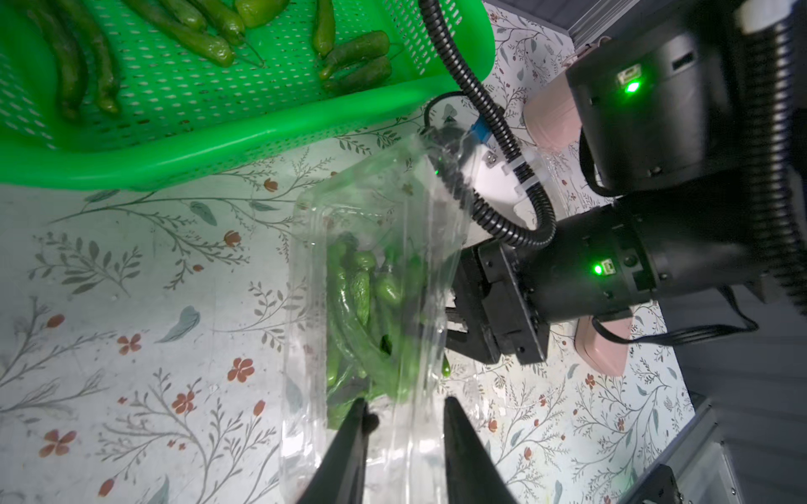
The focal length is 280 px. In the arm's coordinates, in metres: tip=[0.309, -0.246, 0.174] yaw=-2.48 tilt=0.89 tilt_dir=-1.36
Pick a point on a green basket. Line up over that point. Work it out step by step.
Green basket: pixel (205, 118)
Going straight down, the gripper lands at: (321, 378)
Offset right in the picture ≈ -0.101 m
Offset up in the picture ≈ 0.185 m
Picture right, in the arm's axes = (cos(yaw), sin(yaw)) = (cos(-2.48), sin(-2.48)) = (-0.789, -0.614)
Picture up, in the arm's axes = (-sin(yaw), cos(yaw)) = (0.614, -0.789)
Move = offset right × picture right + offset up × picture up = -0.101 × (-0.789, -0.614) + 0.185 × (0.614, -0.789) = (0.193, -0.084) m
Goal = tip + move = (0.309, -0.246) + (0.193, -0.084) = (0.502, -0.330) m
Distance to move = √(0.193² + (-0.084)²) = 0.210 m
Lined up already (within 0.02 m)? 0.210 ≥ 0.02, so no
